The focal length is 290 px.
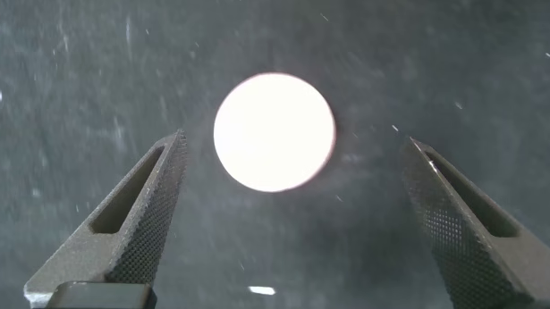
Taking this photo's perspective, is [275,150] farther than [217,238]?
No

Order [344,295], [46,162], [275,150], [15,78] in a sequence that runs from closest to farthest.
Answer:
[275,150] → [15,78] → [46,162] → [344,295]

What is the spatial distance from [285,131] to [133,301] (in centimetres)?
11.5

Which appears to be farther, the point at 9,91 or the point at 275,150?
the point at 9,91

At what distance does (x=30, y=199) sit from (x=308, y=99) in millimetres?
221

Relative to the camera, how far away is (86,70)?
0.589ft

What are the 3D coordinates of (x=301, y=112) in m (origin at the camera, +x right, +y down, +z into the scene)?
(0.015, -0.023, 0.159)

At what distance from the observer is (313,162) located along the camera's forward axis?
16.6 centimetres

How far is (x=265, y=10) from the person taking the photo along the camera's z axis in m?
0.166

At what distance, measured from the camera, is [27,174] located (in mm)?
208

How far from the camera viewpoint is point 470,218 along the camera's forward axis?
0.084m

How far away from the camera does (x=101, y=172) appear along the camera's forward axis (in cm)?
20.4

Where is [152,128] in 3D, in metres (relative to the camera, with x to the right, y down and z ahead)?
(-0.081, -0.017, 0.190)

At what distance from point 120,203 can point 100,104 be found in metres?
0.127

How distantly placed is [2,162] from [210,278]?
17.6cm

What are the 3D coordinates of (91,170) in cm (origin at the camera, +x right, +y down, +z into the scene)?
(-13.1, 1.1, 20.4)

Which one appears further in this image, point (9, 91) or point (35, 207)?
point (35, 207)

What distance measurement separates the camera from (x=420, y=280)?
0.745ft

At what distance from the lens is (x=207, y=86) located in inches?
7.06

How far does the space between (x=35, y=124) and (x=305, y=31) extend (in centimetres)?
19.0

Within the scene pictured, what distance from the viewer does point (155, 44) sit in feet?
0.565

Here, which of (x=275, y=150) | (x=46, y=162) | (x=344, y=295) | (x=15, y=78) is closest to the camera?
(x=275, y=150)

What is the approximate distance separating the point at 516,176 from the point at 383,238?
0.323 ft
